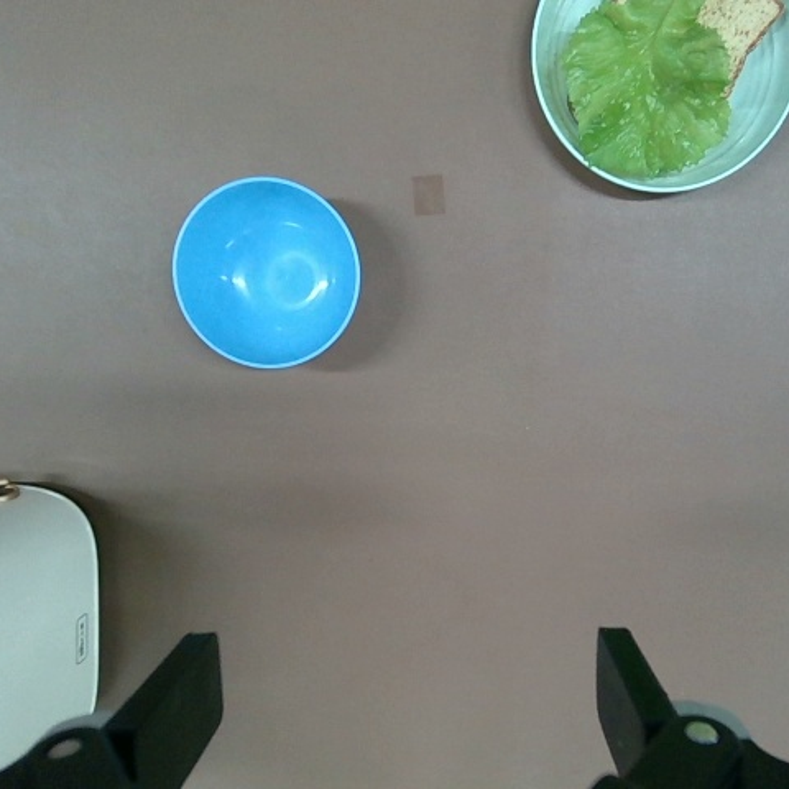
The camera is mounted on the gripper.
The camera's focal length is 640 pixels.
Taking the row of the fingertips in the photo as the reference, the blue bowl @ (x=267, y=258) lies above it.
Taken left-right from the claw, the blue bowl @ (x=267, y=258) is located 14 cm left.
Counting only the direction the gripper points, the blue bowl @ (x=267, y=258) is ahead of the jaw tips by 35 cm.
